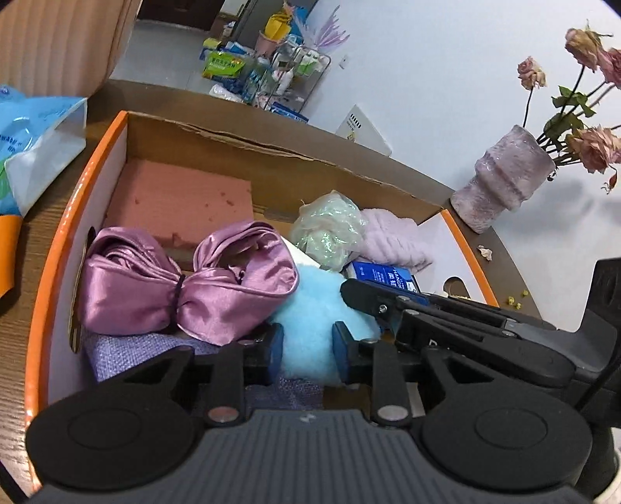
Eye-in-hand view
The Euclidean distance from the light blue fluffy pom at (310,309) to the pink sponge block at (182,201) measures eleven centimetres.
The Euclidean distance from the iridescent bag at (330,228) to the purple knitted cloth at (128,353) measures fifteen centimetres.
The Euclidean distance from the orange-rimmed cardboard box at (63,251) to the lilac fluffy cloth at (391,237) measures twenty-five centimetres.
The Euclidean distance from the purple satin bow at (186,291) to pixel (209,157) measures eleven centimetres.
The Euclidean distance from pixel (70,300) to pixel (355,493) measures thirteen centimetres.
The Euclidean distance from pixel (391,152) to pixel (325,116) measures sixty-five centimetres.
